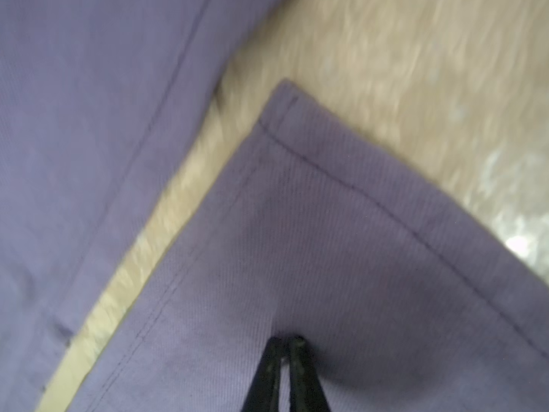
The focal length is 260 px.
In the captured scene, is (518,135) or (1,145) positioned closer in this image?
(518,135)

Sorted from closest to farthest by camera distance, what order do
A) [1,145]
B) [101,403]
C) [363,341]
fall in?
[363,341], [1,145], [101,403]

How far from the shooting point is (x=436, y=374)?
0.247 feet

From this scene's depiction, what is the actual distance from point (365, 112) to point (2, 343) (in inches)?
10.03

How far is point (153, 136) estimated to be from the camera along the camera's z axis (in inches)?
3.69

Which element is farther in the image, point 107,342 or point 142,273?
point 107,342

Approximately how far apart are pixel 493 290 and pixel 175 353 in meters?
0.121

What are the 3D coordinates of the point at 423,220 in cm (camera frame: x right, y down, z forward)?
(4.1, 0.4, 6.9)

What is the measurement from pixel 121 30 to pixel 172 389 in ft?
0.456

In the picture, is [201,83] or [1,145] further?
[1,145]

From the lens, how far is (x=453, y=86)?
0.195 feet

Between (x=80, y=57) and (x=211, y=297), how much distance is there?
96 millimetres

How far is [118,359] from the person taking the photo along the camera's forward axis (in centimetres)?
13.3

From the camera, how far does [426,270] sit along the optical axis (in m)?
0.071

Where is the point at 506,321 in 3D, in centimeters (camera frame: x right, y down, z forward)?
(6.3, 2.9, 6.6)

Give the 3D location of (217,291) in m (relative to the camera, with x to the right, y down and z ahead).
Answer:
(-0.022, 0.031, 0.101)

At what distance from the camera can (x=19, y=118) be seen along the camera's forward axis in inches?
4.60

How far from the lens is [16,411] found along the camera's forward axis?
0.645 ft

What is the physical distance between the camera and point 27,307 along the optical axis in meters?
0.154

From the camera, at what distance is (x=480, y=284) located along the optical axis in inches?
2.62

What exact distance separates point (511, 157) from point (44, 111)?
16.1 centimetres

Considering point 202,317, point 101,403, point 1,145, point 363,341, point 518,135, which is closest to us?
point 518,135

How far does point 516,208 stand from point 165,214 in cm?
10.9
